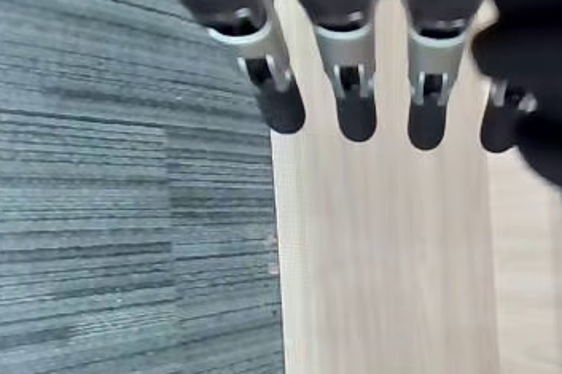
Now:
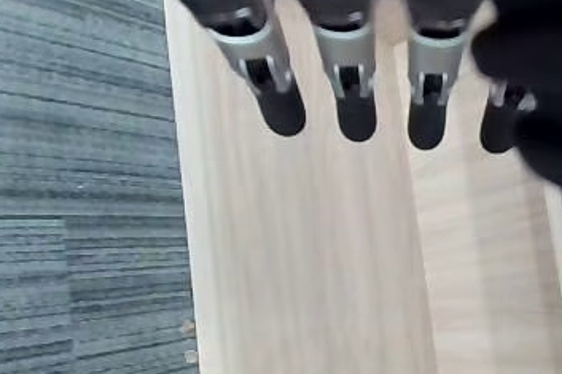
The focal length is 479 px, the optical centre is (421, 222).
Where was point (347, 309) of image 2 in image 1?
[416, 238]
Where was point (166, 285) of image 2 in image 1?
[252, 200]
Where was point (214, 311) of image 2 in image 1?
[294, 227]
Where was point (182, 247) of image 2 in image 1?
[267, 165]
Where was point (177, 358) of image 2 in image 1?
[261, 269]
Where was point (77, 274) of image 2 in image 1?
[175, 182]
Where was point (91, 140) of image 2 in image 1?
[187, 53]
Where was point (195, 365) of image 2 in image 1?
[276, 276]
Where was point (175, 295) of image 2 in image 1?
[260, 210]
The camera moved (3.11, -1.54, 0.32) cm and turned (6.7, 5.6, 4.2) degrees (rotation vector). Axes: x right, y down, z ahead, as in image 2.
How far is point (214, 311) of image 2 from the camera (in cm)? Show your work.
Match in image 1: (294, 227)
Lens distortion: small
With the camera's turn undone = (294, 227) rotated by (-6.7, -5.6, -4.2) degrees = (244, 296)
Shift in x = 244 - 214 = 30 px
Pixels from centre = 244 - 421 = -177 px
Depth = (focal length * move right - pixels from centre * move ahead) / shift = (479 * 3.11 - (-177) * 0.32) / 30 = (1489.69 - (-56.64)) / 30 = 1546.33 / 30 = 51.5 cm
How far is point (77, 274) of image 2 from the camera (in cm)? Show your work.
Match in image 1: (175, 182)
Lens distortion: small
With the camera's turn undone = (175, 182) rotated by (-6.7, -5.6, -4.2) degrees = (112, 258)
Shift in x = 112 - 77 = 35 px
Pixels from centre = 112 - 421 = -309 px
Depth = (focal length * move right - pixels from centre * move ahead) / shift = (479 * 3.11 - (-309) * 0.32) / 35 = (1489.69 - (-98.88)) / 35 = 1588.57 / 35 = 45.4 cm
